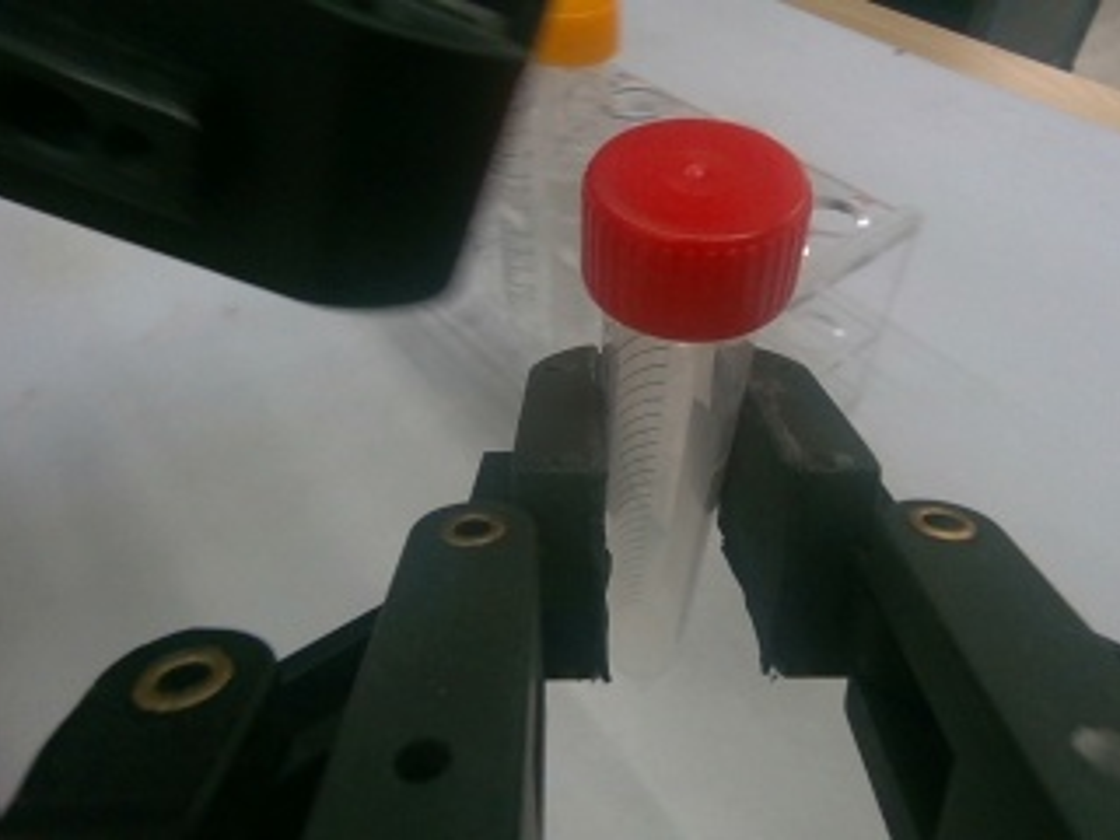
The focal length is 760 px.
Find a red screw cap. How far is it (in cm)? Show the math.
Position in the image: (694, 183)
Edges: (691, 341), (701, 121)
Size in pixels = √((701 - 691)² + (341 - 121)²) = 220 px
True size ≈ 2.0 cm
Depth = focal length × true size / size in pixels = 760 × 2.0 / 220 = 6.9 cm
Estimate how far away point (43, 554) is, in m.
0.208
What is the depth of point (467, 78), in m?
0.049
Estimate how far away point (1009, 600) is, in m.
0.062
